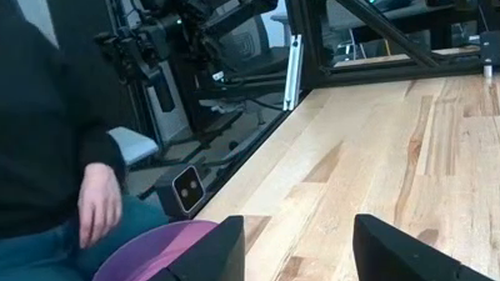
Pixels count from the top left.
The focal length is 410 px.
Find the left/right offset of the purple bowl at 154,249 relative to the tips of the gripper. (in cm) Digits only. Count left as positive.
11.4
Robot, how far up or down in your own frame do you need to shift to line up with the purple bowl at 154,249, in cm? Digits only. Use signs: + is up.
-14.7
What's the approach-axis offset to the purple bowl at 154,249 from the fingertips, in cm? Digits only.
22.0
